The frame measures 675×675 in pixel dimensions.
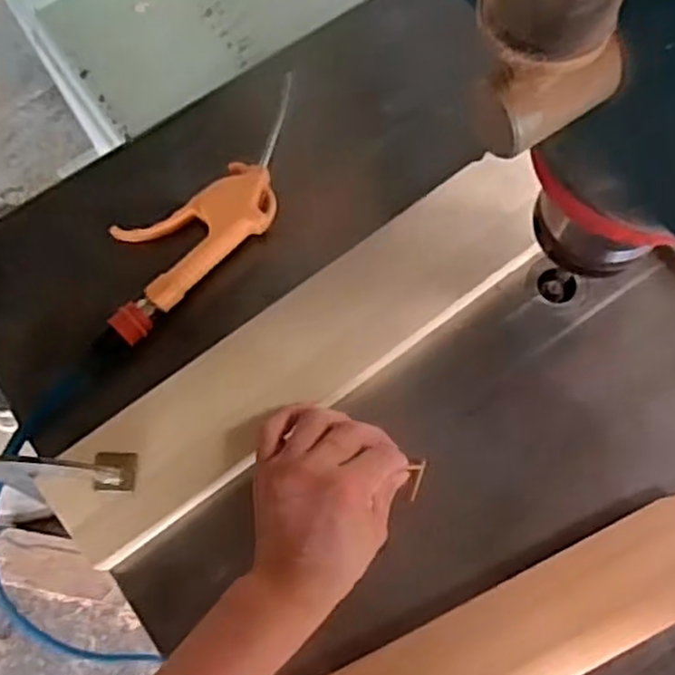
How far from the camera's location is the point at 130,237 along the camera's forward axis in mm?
573

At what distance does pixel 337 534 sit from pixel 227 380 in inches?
5.55

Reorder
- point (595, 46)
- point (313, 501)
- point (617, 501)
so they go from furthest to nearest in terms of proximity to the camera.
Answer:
point (617, 501)
point (313, 501)
point (595, 46)

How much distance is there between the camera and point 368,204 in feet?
1.95

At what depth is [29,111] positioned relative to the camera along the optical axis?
5.714 ft

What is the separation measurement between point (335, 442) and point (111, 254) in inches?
9.89

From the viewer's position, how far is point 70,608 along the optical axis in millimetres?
1373

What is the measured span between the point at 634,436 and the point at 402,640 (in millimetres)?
229

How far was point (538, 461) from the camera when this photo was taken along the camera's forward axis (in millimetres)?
502

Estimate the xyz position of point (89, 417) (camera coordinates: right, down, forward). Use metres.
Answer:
(-0.183, 0.063, 0.533)

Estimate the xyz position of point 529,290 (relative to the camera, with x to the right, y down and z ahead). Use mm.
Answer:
(150, -32, 565)

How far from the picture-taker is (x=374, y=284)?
54.0cm

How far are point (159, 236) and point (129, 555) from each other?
24.5 centimetres

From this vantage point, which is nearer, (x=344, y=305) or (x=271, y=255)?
(x=344, y=305)

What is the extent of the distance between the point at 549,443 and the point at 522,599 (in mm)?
116

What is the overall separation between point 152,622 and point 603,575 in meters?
0.32

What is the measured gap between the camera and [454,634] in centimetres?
44.9

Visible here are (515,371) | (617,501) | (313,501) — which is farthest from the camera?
(515,371)

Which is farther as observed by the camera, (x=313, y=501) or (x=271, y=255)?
(x=271, y=255)

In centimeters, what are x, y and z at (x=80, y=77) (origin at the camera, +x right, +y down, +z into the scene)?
(-31.7, -31.0, 96.1)

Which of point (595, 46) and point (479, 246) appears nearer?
point (595, 46)

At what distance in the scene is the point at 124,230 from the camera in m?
0.58

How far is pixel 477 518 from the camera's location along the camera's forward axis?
1.576 feet
